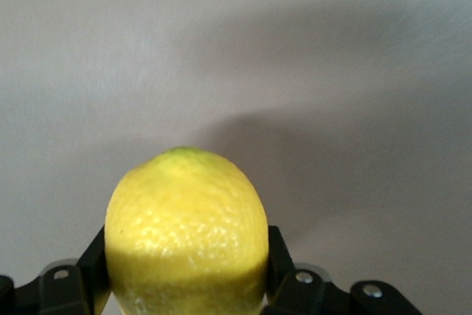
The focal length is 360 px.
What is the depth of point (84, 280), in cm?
11.9
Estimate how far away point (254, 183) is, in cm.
19.5
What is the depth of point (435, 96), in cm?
17.7
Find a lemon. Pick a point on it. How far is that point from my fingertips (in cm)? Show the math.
Where the fingertips would meet: pixel (191, 250), depth ≈ 16.4 cm
Lemon: pixel (187, 222), depth ≈ 11.3 cm
Forward = object depth − fingertip depth = 11.3 − 16.4 = -5.1 cm
Right of the fingertips ≈ 0.2 cm
Down from the fingertips ≈ -2.9 cm
Total distance = √(forward² + right² + down²) = √((-5.1)² + 0.2² + (-2.9)²) = 5.9 cm
